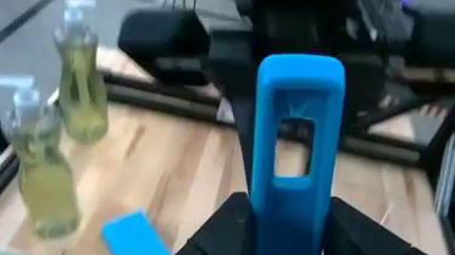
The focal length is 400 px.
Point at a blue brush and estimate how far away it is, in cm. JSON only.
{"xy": [299, 78], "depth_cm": 8.5}
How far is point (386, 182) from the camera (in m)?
0.931
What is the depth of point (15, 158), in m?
0.632
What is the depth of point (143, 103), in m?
0.797
